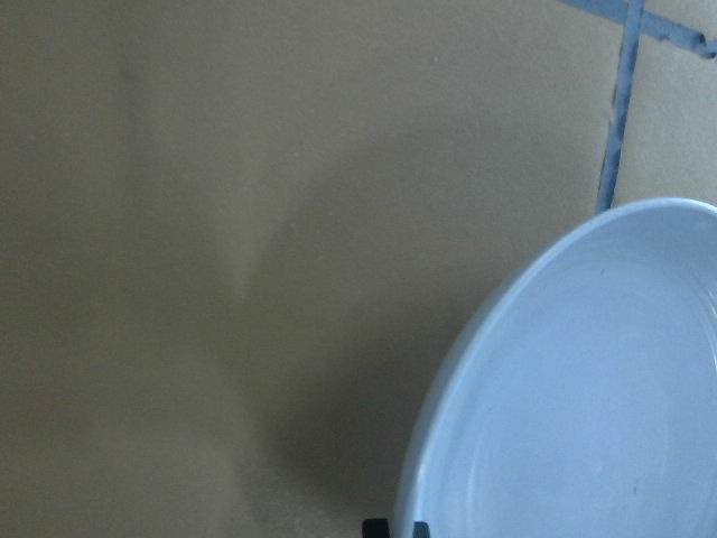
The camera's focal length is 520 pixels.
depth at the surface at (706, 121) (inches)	10.0
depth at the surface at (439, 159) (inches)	7.7
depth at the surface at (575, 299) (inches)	8.0
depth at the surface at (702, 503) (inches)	8.9
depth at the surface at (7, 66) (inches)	5.4
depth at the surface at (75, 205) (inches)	5.9
